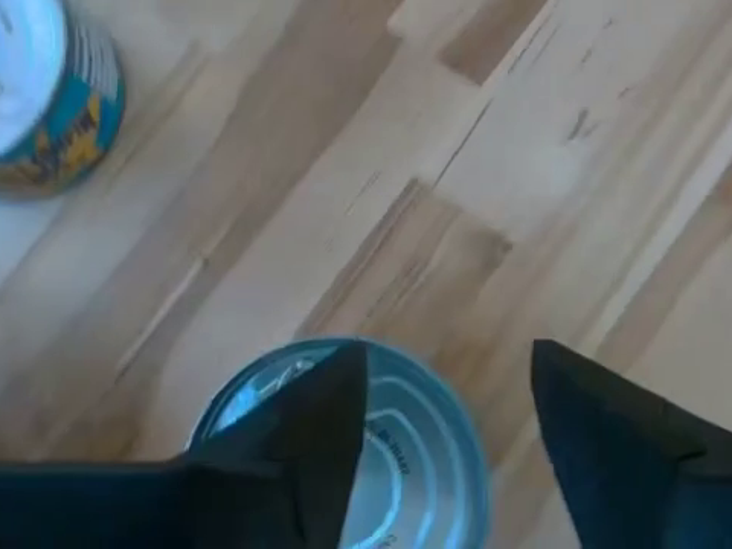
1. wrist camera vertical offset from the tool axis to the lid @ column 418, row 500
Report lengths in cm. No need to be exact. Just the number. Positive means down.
5
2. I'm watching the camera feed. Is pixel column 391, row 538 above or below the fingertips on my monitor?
below
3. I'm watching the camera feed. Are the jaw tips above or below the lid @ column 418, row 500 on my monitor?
above
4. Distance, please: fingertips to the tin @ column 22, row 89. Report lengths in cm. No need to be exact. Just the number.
16
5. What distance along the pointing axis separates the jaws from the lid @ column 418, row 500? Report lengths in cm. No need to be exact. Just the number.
1
